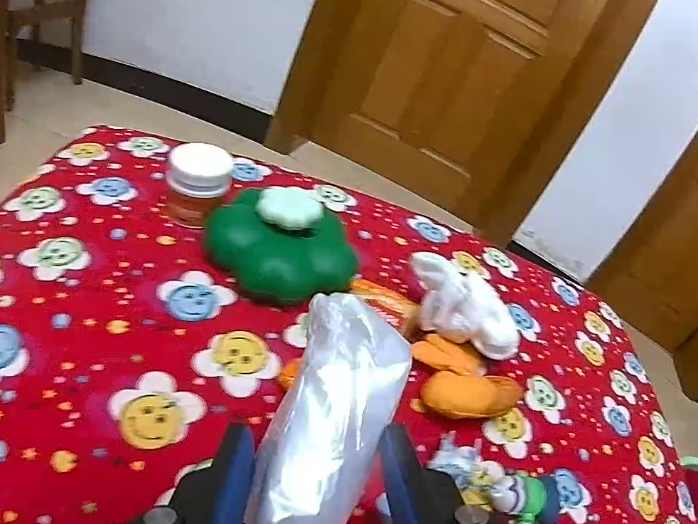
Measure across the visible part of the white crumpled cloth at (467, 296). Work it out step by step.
True size: about 4.2 cm
Edge pixels: (450, 339), (477, 273)
Apparent size = sqrt((477 - 450)^2 + (339 - 273)^2) = 71 px
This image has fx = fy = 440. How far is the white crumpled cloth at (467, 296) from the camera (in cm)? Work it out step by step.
Distance from the camera = focal length * true size / apparent size = 440 * 4.2 / 71 = 26.0 cm
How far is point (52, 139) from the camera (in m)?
1.21
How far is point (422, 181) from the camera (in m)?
1.66
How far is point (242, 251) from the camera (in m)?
0.24
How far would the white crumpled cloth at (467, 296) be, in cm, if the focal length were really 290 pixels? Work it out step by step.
Distance from the camera = focal length * true size / apparent size = 290 * 4.2 / 71 = 17.2 cm
